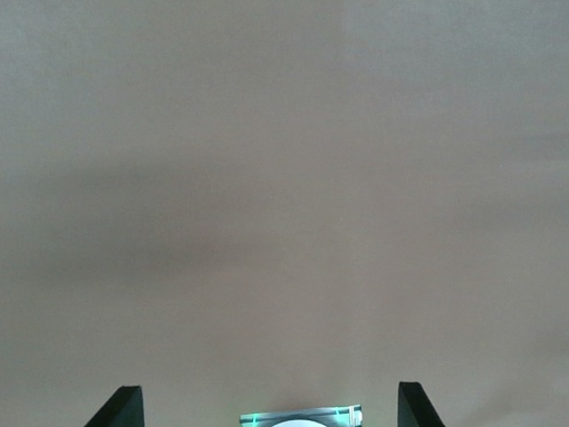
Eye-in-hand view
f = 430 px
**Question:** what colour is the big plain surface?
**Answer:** The surface is a greyish beige.

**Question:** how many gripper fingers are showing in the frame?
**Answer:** Two gripper fingers are showing.

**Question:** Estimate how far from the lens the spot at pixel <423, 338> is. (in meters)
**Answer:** 0.629

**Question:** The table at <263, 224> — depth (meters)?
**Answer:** 0.571

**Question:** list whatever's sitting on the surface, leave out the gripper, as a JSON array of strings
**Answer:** ["shiny silver and teal item with a white rounded patch, partly cut off"]

